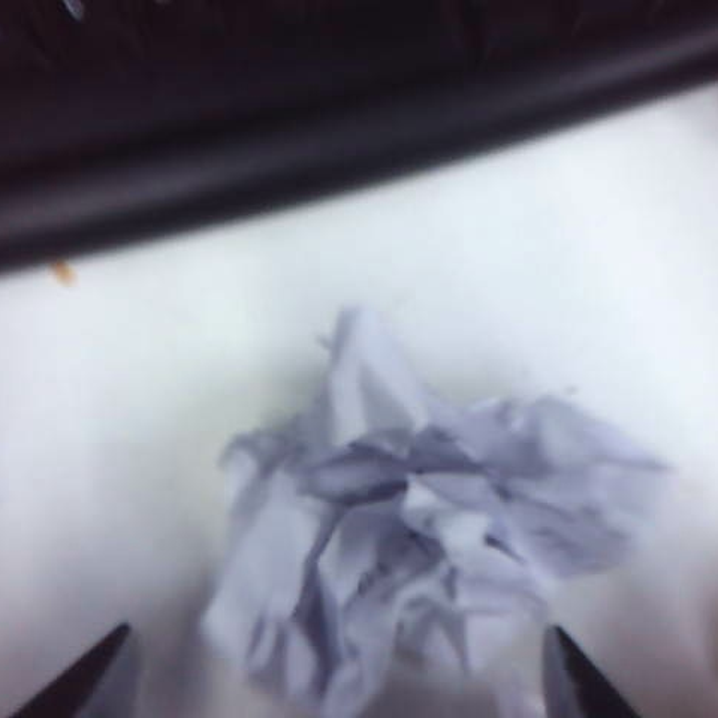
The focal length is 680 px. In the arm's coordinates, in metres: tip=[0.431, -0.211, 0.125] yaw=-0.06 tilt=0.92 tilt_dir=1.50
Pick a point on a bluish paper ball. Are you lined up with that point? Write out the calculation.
Bluish paper ball: at (422, 548)
Where the gripper would land if lowered straight down: (344, 636)
Gap right in the picture ~ 0.012 m
Gap up in the picture ~ 0.014 m
Picture right, in the arm's axes = (cos(yaw), sin(yaw)) = (cos(-0.06), sin(-0.06)) = (0.998, -0.060)
Picture up, in the arm's axes = (-sin(yaw), cos(yaw)) = (0.060, 0.998)
Move = gap right * picture right + gap up * picture up = 0.012 * (0.998, -0.060) + 0.014 * (0.060, 0.998) = (0.013, 0.013) m
Target = tip + move = (0.431, -0.211) + (0.013, 0.013) = (0.444, -0.198) m
Length of the move = sqrt(0.013**2 + 0.013**2) = 0.018 m
Lined up (within 0.02 m)? 0.018 < 0.02, so yes
